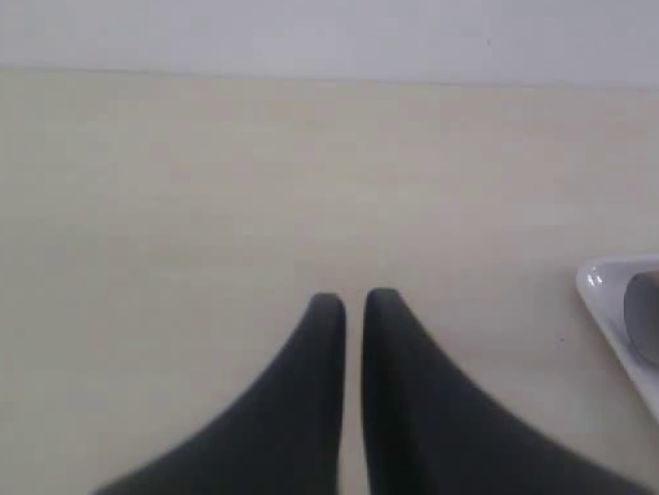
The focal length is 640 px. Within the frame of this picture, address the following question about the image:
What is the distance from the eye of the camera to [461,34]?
0.630m

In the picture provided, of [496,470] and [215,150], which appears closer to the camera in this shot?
[496,470]

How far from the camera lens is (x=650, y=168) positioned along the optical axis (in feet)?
1.697

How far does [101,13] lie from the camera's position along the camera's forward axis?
638 millimetres

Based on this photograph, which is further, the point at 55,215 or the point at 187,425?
the point at 55,215

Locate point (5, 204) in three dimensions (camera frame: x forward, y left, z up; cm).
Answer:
(47.4, 23.3, 3.2)

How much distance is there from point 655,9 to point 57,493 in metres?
0.635

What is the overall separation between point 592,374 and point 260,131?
35.0 centimetres

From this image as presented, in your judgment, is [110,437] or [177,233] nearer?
[110,437]

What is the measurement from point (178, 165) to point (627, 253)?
34.2cm

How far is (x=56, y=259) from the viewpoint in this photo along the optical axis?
0.422 meters

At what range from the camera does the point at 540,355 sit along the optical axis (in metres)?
0.351

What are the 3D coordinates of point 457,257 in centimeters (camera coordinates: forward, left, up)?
(41.9, -8.4, -0.7)

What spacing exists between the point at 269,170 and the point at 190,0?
0.231 meters

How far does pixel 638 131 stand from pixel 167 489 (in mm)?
609

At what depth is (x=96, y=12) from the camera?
0.638 meters

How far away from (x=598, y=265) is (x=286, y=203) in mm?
219

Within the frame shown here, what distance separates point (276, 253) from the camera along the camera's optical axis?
0.425 m

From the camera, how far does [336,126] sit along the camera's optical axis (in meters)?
0.580

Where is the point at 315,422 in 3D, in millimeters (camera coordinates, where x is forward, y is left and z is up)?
(74, 1, -19)

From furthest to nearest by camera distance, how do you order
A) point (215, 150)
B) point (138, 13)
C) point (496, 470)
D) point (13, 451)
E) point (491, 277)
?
point (138, 13) > point (215, 150) > point (491, 277) > point (13, 451) > point (496, 470)

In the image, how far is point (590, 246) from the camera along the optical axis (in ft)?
1.413

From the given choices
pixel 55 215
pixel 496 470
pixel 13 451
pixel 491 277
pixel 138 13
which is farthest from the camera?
pixel 138 13
